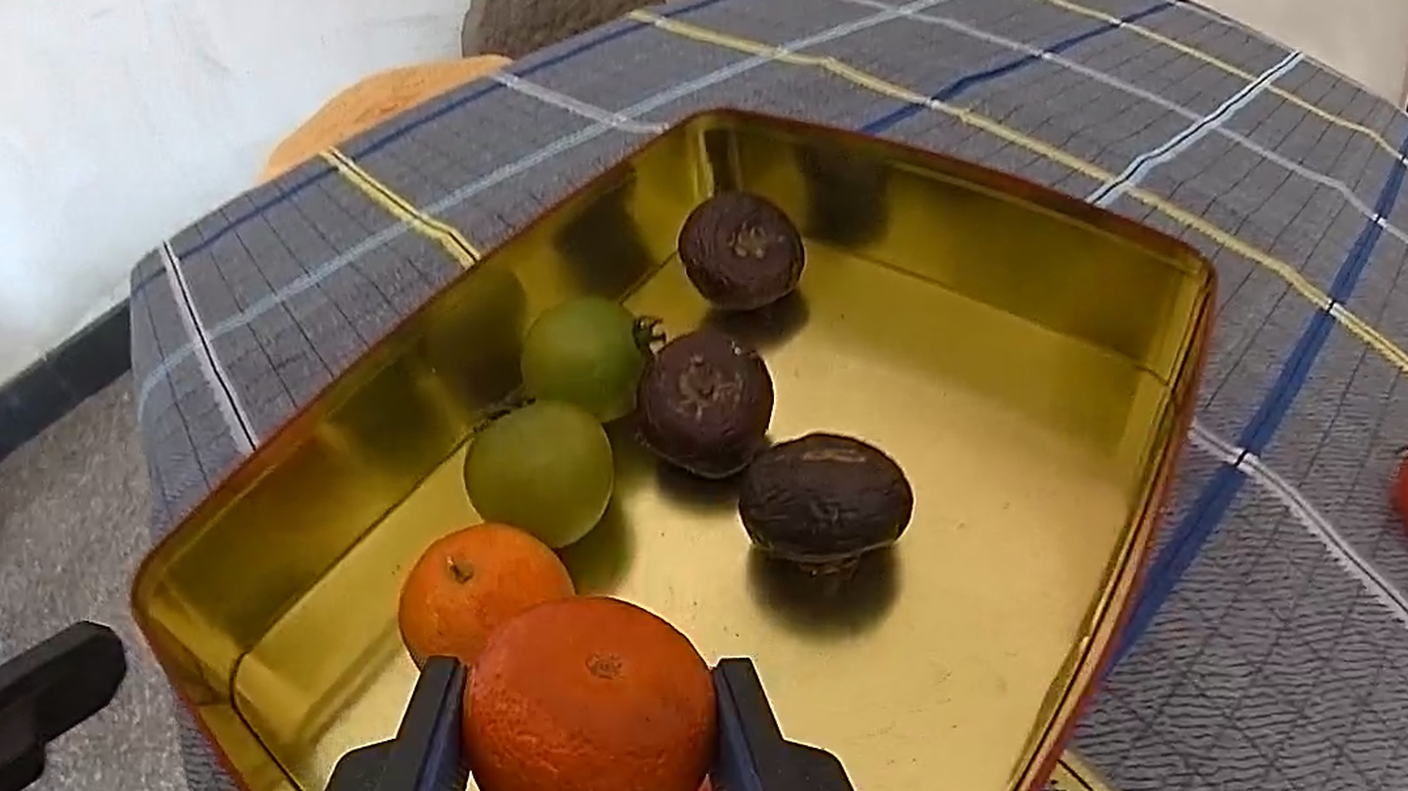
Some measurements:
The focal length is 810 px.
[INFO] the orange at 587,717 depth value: 10.1 centimetres.
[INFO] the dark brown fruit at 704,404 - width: 3.5 centimetres.
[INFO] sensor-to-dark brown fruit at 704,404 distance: 20.1 centimetres.
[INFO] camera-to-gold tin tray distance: 21.7 centimetres.
